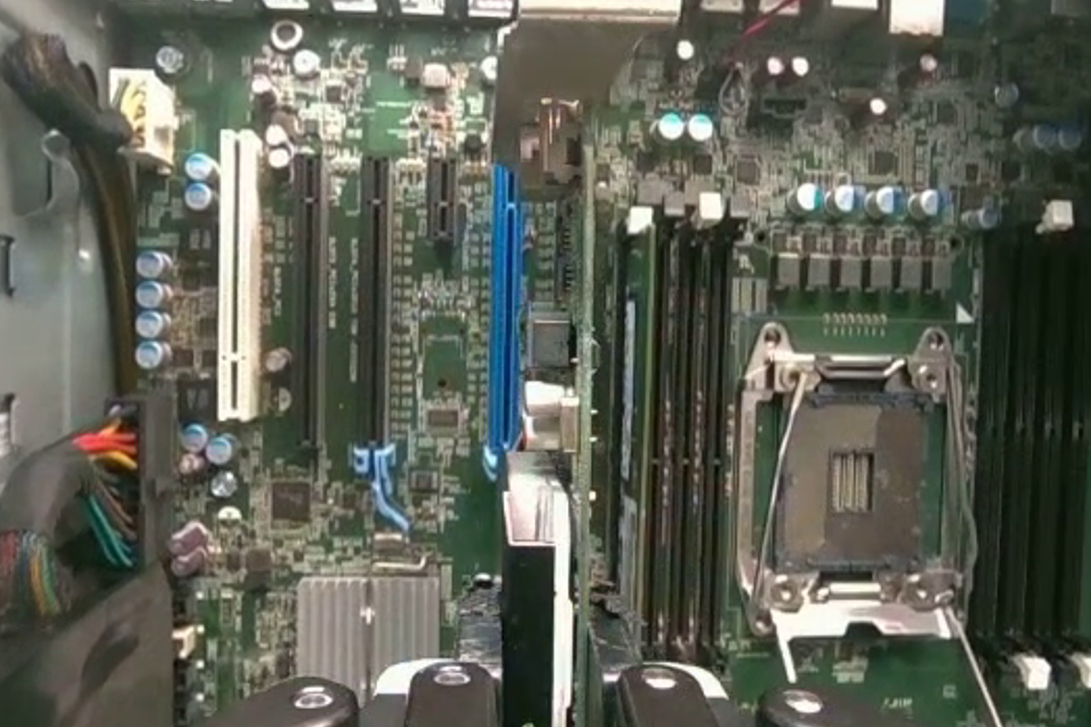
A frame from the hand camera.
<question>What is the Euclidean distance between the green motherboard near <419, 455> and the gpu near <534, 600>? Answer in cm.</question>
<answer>Estimated: 14 cm.</answer>
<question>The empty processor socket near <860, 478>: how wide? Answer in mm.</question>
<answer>Somewhere near 49 mm.</answer>
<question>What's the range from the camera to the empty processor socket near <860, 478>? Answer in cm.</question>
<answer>27 cm.</answer>
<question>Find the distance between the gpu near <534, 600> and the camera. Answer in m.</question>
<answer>About 0.13 m.</answer>
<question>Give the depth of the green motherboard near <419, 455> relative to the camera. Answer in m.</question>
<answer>0.26 m, roughly.</answer>
